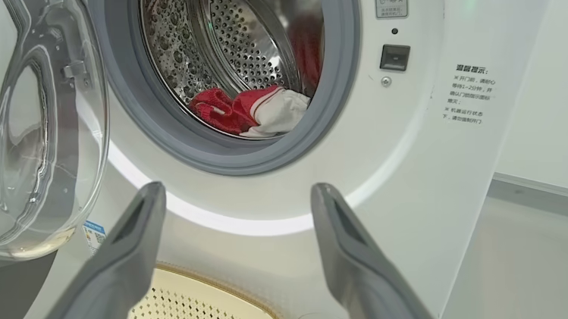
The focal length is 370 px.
[request] Range to the clothes at (246, 111)? Measure in m.
[reply] 0.502 metres
[request] Which of point (211, 248) and point (275, 48) is the camera farther from?
[reply] point (275, 48)
[request] Determine the distance from the clothes at (246, 111) to point (175, 98). Measure in m.
[reply] 0.107 metres
[request] Please report the distance between the lens and point (207, 47). Measure in m.
[reply] 0.716 metres
[request] From the camera, how far is point (175, 98)? Measure in m.
[reply] 0.518 metres
[request] quick check: point (252, 208) or point (237, 23) closer to cam?
[reply] point (252, 208)
[request] Guess how far point (566, 296) is from the lens. Measure in m.
[reply] 0.712 metres
